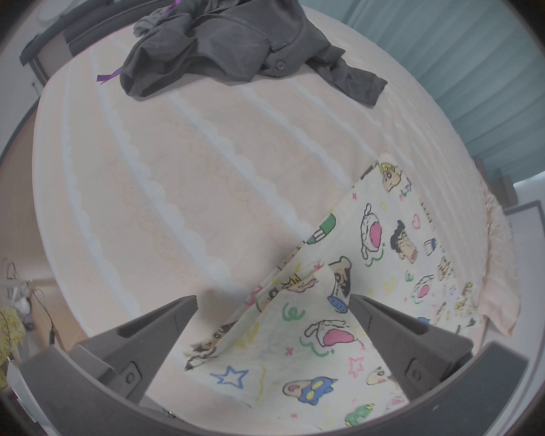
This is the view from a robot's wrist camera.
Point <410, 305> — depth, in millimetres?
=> 152 mm
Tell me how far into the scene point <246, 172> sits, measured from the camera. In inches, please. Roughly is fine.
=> 6 in
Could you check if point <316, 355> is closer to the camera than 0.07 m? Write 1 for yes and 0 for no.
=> 0
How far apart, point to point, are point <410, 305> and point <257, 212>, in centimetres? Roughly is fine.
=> 23 cm
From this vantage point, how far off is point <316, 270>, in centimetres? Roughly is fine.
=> 13 cm
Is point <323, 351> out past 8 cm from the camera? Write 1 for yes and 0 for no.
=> 1
